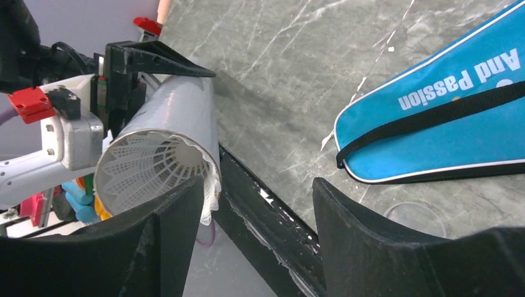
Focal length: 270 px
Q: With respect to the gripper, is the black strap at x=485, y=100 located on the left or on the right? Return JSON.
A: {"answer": "right"}
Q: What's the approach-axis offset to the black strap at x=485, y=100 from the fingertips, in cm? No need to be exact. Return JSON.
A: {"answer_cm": 12}
